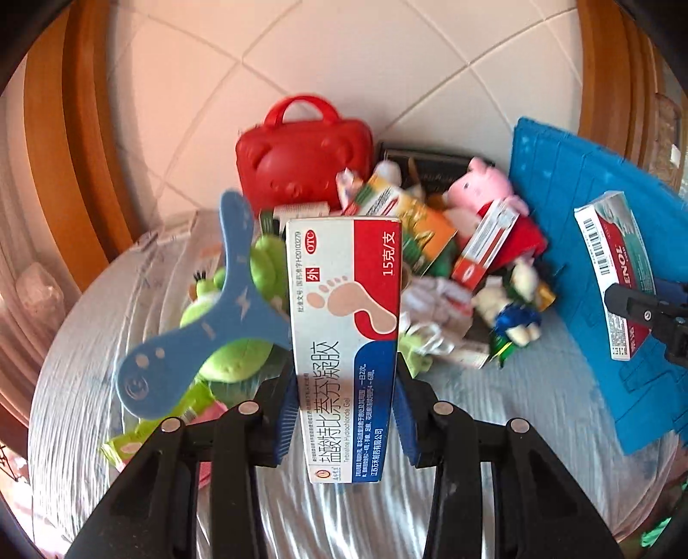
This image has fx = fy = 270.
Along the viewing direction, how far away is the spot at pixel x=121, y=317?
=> The spot at pixel x=121, y=317 sits about 37 centimeters away.
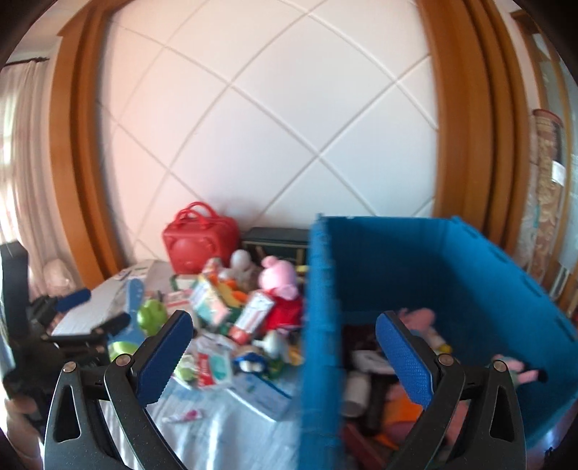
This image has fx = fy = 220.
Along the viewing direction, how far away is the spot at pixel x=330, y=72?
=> The spot at pixel x=330, y=72 sits about 57 centimeters away.
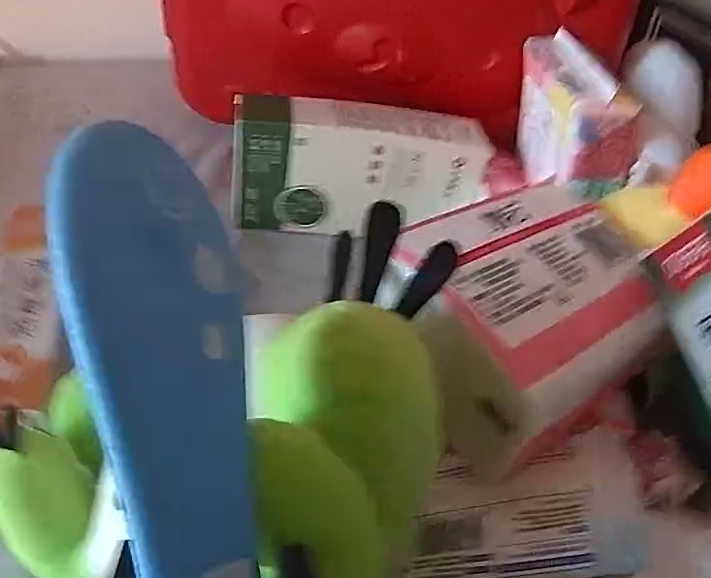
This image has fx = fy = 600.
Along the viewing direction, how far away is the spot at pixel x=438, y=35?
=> The spot at pixel x=438, y=35 sits about 31 centimeters away.
